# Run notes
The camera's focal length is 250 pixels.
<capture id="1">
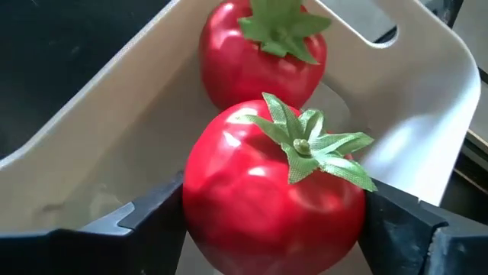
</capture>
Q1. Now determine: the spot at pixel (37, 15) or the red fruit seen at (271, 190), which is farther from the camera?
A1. The spot at pixel (37, 15)

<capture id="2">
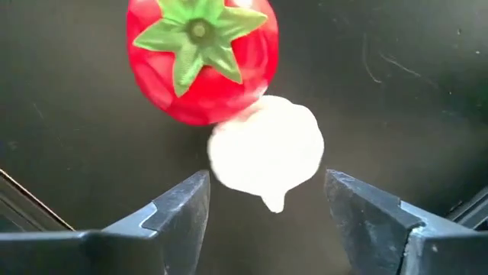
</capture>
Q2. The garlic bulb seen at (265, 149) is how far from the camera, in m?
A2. 0.115 m

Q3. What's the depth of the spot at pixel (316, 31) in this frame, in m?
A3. 0.146 m

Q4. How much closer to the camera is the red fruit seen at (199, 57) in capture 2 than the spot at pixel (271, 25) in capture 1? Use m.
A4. 0.021 m

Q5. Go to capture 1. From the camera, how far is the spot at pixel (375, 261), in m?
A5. 0.081 m

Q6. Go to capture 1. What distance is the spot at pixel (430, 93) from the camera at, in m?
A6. 0.122 m

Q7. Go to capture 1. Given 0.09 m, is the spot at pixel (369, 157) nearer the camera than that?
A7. No

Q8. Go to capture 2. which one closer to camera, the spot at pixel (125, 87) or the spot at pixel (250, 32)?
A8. The spot at pixel (250, 32)

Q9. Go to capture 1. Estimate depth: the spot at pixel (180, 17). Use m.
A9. 0.118 m

